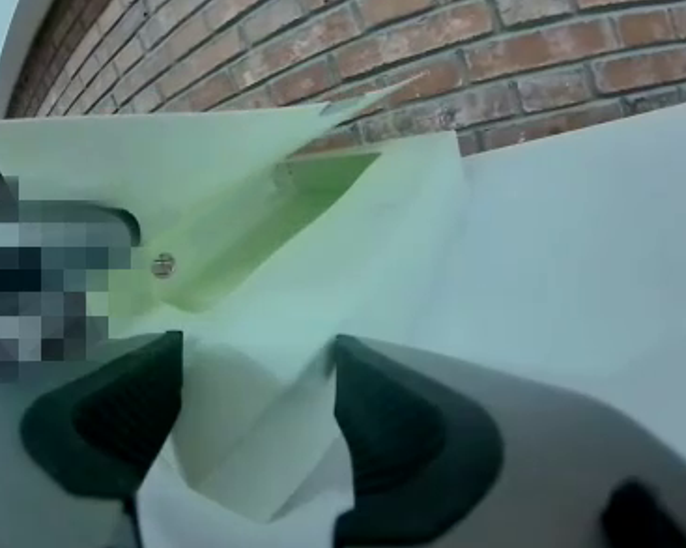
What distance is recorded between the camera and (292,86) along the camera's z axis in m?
0.40

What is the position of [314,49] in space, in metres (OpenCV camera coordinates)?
(-0.023, -0.342, 0.352)

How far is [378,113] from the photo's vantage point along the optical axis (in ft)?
1.33

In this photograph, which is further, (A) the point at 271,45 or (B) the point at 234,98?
(B) the point at 234,98

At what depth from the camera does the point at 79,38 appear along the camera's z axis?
34.5 cm

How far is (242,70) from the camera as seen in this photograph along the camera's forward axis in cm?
38.6

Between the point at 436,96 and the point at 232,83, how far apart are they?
13.87 inches

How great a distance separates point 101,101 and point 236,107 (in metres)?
0.46

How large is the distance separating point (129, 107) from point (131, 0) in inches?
10.29

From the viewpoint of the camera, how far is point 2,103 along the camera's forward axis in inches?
18.01

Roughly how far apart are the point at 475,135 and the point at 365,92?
0.18m

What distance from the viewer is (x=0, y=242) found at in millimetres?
50

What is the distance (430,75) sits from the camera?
0.35m

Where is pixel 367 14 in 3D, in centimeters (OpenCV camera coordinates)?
(6.2, -36.0, 30.8)

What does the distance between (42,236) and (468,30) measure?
49.2cm

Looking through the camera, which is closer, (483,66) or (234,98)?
(483,66)

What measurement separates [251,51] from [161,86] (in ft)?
0.81

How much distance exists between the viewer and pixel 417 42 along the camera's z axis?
32.7cm

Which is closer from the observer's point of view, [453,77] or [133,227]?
[133,227]

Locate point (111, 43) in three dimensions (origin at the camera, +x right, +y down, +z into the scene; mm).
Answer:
(-514, -522, 359)

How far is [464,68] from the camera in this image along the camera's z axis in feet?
1.12
